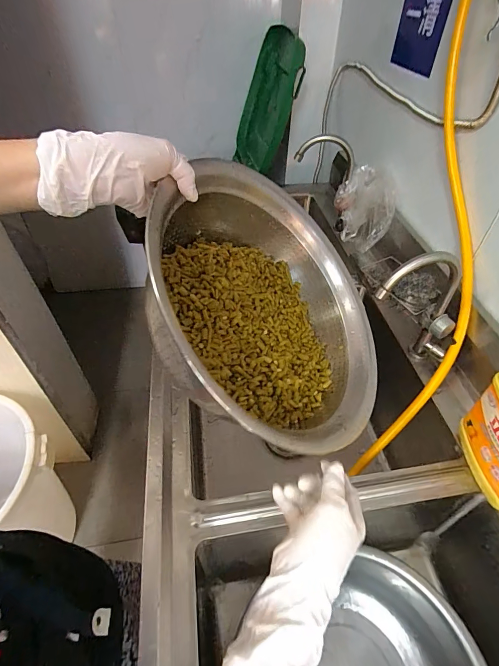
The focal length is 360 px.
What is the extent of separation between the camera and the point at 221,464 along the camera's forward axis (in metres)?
0.88

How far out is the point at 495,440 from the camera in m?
0.48

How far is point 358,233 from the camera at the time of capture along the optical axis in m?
0.96

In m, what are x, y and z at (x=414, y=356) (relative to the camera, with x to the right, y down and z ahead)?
(0.337, 0.046, 0.717)

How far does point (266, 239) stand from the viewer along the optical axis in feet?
1.73

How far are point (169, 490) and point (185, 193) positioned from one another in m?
0.41

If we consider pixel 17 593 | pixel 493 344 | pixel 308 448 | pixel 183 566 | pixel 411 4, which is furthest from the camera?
pixel 411 4

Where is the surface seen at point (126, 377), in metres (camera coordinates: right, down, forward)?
(-0.500, 0.181, 1.470)

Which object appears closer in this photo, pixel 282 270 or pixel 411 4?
pixel 282 270

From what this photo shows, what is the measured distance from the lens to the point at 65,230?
131.1cm

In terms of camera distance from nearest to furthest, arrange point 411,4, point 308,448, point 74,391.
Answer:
point 308,448
point 411,4
point 74,391

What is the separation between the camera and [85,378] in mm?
1413

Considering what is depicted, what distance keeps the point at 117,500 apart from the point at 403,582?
39.56 inches

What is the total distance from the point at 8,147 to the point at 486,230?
71.6cm

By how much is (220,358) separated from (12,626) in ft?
1.05

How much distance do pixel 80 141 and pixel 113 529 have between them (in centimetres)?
127.1

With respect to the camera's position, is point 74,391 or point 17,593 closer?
point 17,593

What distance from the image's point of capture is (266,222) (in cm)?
50.6

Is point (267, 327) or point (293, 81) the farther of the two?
point (293, 81)

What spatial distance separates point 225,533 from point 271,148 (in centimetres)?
135.4

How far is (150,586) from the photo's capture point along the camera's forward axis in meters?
0.46

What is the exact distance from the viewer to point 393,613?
2.040ft

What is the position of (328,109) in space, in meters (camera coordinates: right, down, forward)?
(0.322, -0.910, 1.431)
